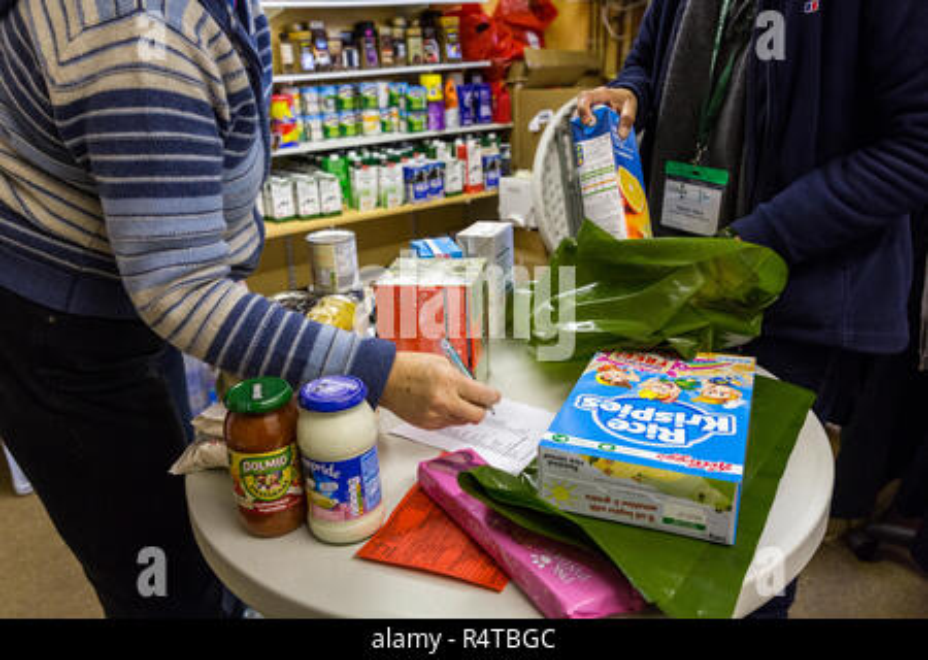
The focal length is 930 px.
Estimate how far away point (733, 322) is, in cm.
127.2
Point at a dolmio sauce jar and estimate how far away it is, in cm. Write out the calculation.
Location: (264, 456)
Endpoints: (256, 378), (273, 535)
Size in the image = sqrt((273 - 256)**2 + (535 - 378)**2) = 158 px
Actual size ~ 16.1 cm
Depth = focal length * actual size / size in the image = 930 * 16.1 / 158 = 94.8 cm
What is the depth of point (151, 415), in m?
1.24
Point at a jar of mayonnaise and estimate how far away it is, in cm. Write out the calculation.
Location: (339, 458)
Endpoints: (330, 376), (349, 541)
Size in the image = sqrt((349 - 330)**2 + (541 - 376)**2) = 166 px
Actual size ~ 16.8 cm
Depth = focal length * actual size / size in the image = 930 * 16.8 / 166 = 94.1 cm
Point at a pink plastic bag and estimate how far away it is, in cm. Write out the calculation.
Location: (531, 551)
Endpoints: (419, 467), (625, 613)
Size in the image = sqrt((625 - 419)**2 + (613 - 467)**2) = 252 px
Actual size ~ 24.5 cm
Depth = focal length * actual size / size in the image = 930 * 24.5 / 252 = 90.4 cm
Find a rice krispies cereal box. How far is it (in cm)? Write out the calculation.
Location: (652, 442)
Endpoints: (539, 465), (749, 421)
Size in the image = sqrt((749 - 539)**2 + (465 - 421)**2) = 215 px
Actual size ~ 22.3 cm
Depth = focal length * actual size / size in the image = 930 * 22.3 / 215 = 96.5 cm
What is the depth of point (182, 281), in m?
0.95
